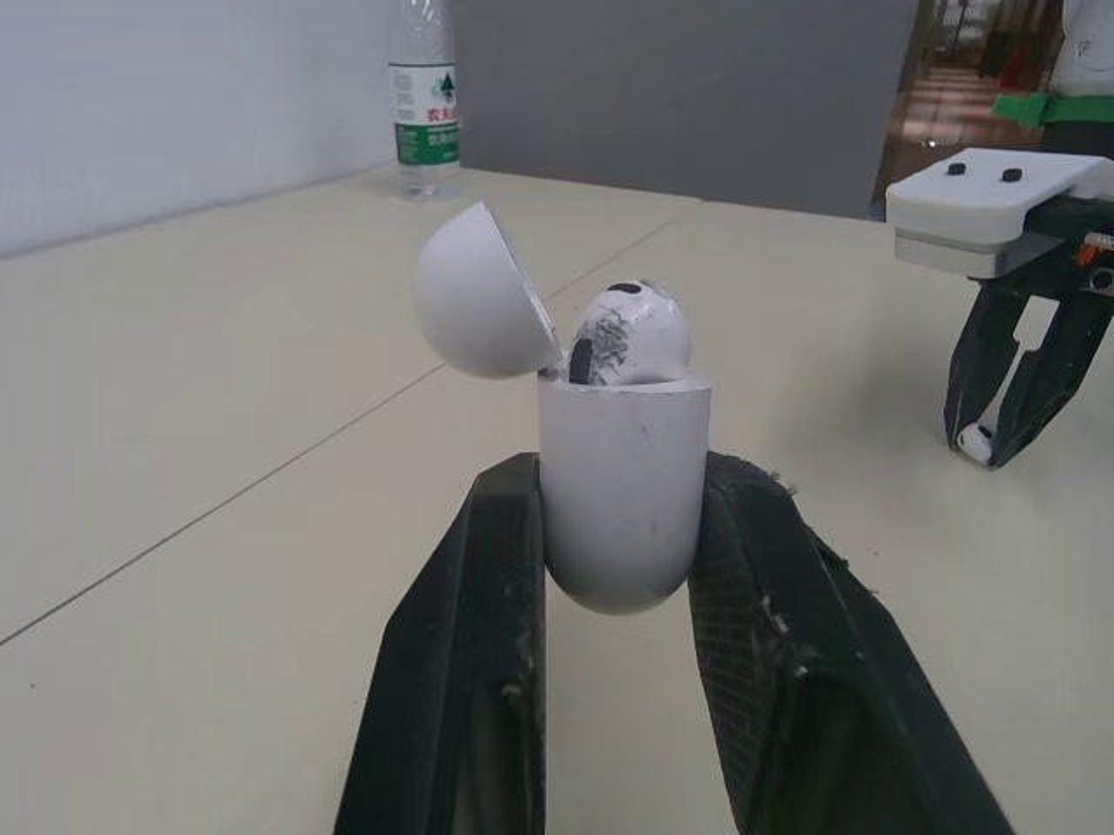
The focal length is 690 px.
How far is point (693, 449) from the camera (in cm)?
7.7
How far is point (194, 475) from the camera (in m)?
0.28
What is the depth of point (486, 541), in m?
0.07
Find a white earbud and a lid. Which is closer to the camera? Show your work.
White earbud: at (977, 439), depth: about 28.3 cm
Lid: at (481, 313), depth: about 7.7 cm
Comparison: 7.7 < 28.3
Answer: lid
